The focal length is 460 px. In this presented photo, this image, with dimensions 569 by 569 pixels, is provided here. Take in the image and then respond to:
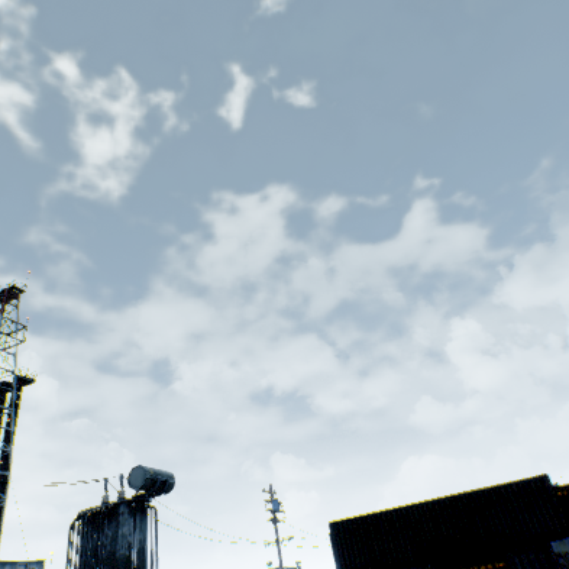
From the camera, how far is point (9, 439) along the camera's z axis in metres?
44.5

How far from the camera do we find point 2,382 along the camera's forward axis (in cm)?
4767

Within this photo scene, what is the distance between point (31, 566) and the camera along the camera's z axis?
36.9 metres

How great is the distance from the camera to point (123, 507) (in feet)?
53.6

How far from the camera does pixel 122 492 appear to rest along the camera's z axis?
17.0m

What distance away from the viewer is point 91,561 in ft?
52.2

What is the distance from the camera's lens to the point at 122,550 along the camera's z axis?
15.6m
